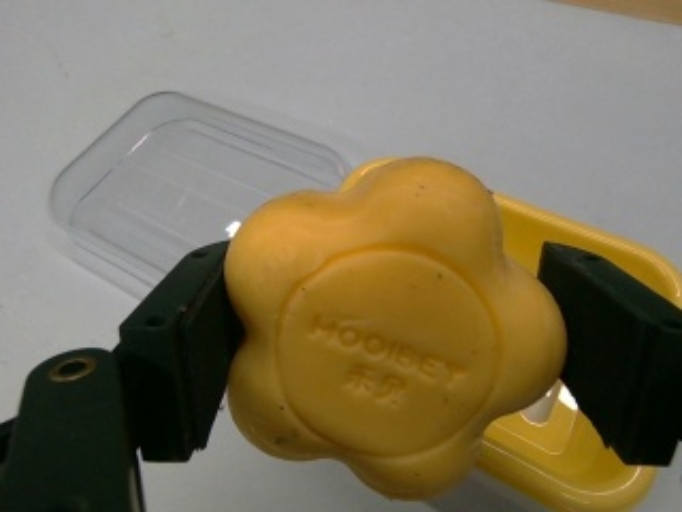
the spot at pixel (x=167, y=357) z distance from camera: 7 centimetres
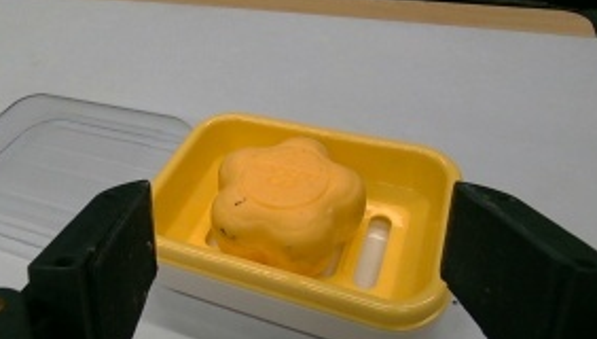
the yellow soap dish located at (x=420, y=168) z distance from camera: 21 centimetres
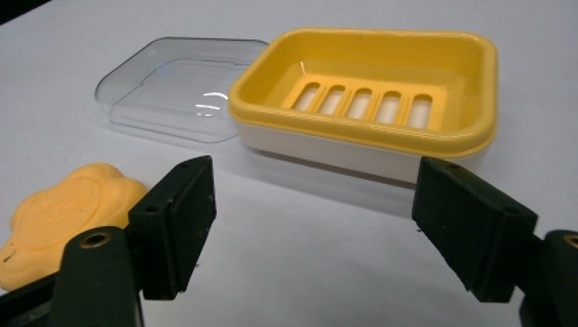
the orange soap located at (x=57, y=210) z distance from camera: 13 centimetres
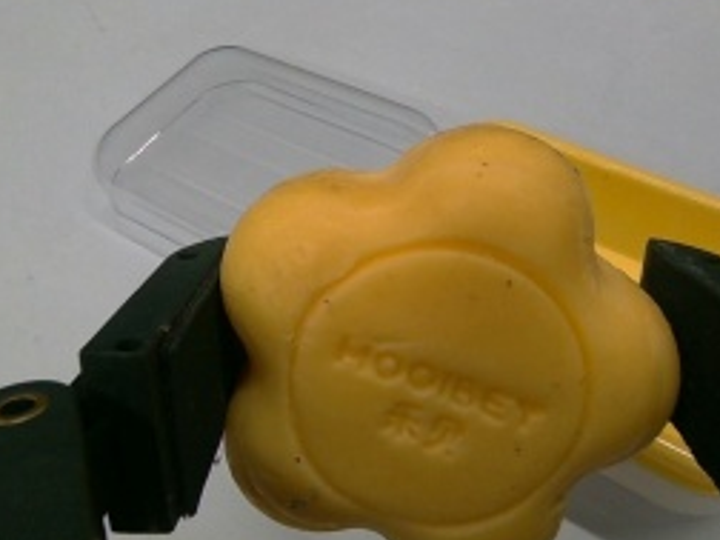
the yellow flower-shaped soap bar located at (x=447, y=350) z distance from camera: 7 centimetres
